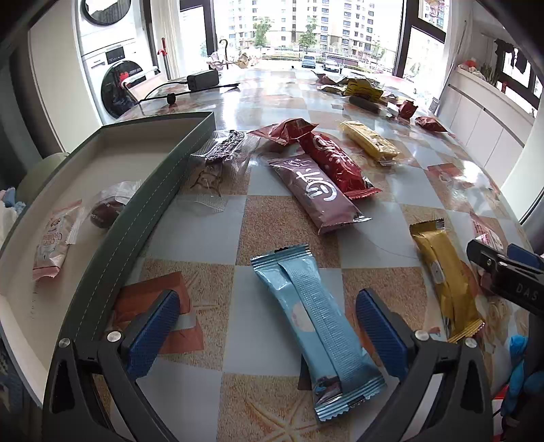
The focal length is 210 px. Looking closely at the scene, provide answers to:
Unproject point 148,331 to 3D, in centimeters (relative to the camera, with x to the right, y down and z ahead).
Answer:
(-5.0, 4.2, 7.1)

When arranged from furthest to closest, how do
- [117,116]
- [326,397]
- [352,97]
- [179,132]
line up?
[117,116]
[352,97]
[179,132]
[326,397]

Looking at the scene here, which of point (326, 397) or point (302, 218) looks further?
point (302, 218)

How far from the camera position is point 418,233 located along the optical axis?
127 mm

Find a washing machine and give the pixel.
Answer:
[119, 75]

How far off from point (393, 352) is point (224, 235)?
0.118 m

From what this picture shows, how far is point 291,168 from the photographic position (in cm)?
16.3

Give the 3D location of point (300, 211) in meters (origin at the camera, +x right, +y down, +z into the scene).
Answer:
(0.024, -0.015, 0.149)

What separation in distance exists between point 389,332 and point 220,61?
5.871 feet

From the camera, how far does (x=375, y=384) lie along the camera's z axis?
0.068 metres

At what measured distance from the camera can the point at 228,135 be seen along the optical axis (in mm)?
188

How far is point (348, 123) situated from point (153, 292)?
0.850 ft

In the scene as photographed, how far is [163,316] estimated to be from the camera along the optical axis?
8.7 cm

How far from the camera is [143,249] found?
0.131 metres

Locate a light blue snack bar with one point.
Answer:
(313,326)

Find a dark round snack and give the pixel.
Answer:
(105,211)

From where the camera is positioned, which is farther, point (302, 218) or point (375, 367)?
point (302, 218)

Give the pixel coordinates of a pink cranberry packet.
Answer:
(53, 241)

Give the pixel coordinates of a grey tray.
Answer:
(146, 194)

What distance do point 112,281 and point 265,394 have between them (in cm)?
10.7

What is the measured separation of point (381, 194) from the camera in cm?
16.1

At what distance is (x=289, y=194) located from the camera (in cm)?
15.9

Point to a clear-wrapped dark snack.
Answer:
(224, 150)
